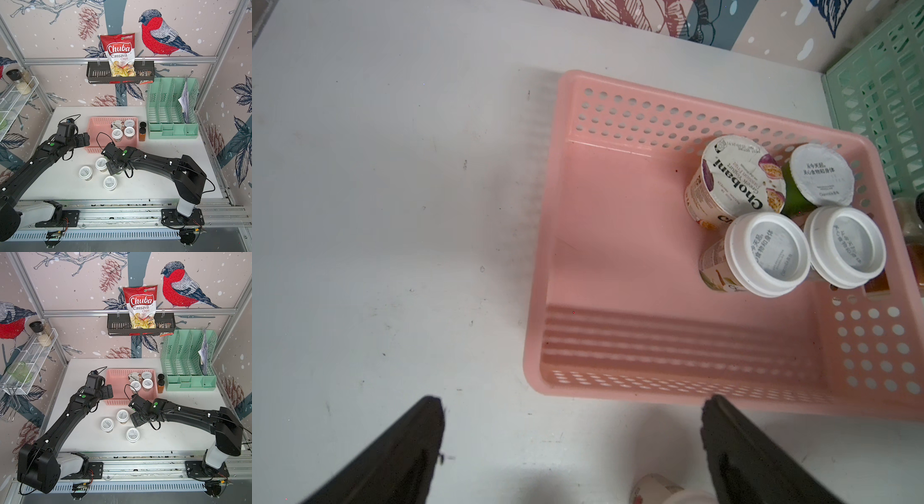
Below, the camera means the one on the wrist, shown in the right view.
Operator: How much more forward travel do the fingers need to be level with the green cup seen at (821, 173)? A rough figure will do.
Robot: ~0.23 metres
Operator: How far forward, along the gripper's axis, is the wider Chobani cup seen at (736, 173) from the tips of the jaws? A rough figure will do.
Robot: ~0.23 metres
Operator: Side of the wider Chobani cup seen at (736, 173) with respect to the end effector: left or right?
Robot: right
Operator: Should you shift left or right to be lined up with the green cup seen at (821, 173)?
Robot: right
